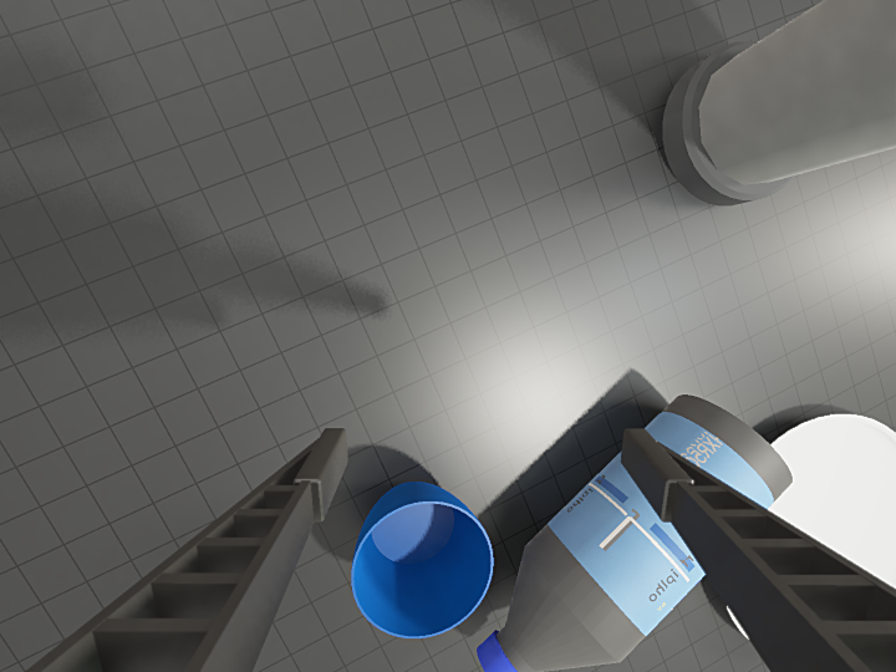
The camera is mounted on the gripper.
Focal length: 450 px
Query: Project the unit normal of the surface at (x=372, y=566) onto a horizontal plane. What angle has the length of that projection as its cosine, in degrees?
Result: 16
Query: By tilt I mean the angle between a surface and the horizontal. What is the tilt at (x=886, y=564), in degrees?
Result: 24
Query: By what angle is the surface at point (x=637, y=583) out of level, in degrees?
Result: 17
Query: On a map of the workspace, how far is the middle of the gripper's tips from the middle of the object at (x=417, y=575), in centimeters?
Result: 8.5
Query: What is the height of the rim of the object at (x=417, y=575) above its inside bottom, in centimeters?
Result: 4.5
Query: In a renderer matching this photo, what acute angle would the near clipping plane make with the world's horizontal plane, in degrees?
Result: 12
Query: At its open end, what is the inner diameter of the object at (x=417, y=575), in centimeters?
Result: 6.5
